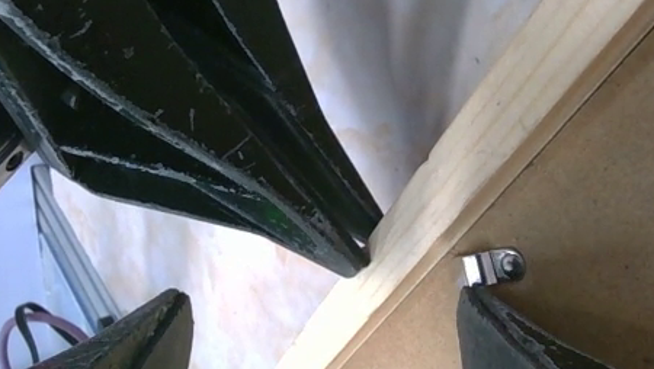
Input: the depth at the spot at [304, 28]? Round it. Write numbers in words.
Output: eight inches
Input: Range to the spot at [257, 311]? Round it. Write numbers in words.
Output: eleven inches
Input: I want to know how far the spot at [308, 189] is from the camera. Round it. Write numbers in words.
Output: six inches
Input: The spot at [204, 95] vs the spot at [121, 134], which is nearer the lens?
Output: the spot at [204, 95]
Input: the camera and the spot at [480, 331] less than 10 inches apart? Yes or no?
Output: yes
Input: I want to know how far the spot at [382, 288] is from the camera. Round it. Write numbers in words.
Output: six inches
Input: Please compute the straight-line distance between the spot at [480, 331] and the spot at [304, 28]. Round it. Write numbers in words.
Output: five inches
